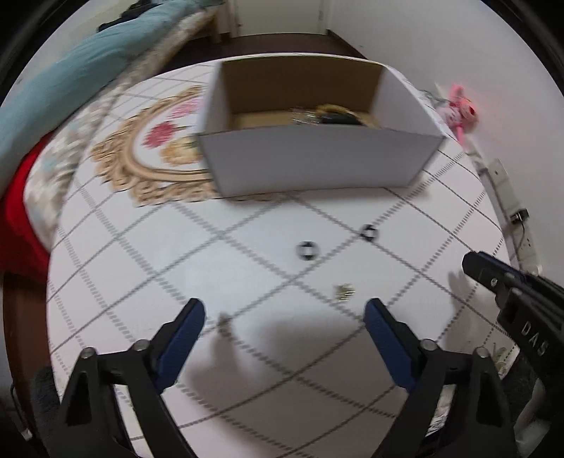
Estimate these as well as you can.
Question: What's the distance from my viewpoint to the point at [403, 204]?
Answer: ~175 mm

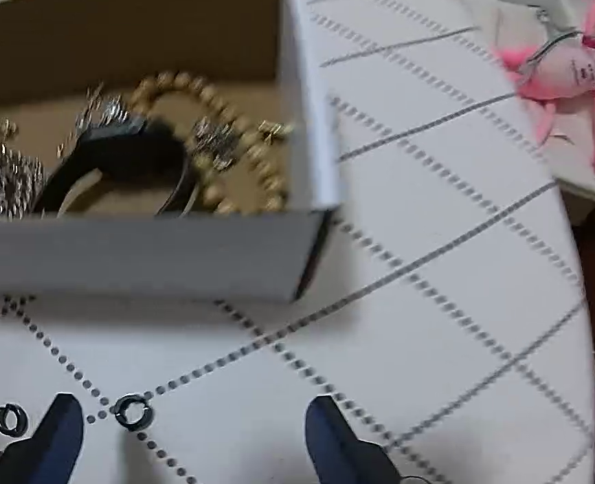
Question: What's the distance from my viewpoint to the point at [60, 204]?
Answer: ~159 mm

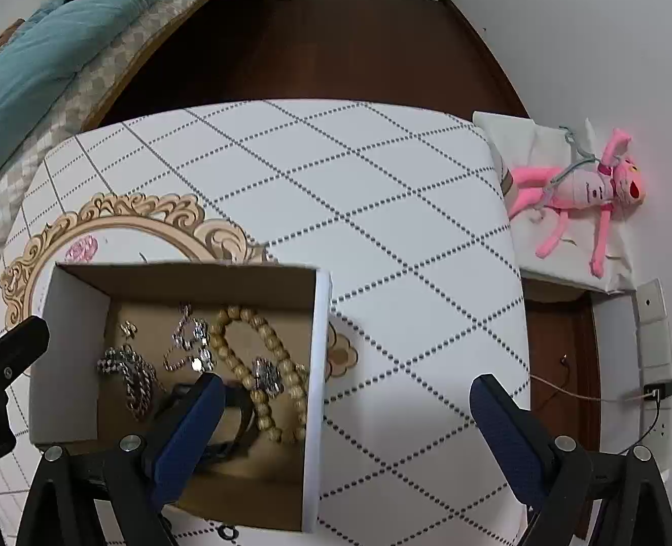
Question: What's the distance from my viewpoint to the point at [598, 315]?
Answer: ~556 mm

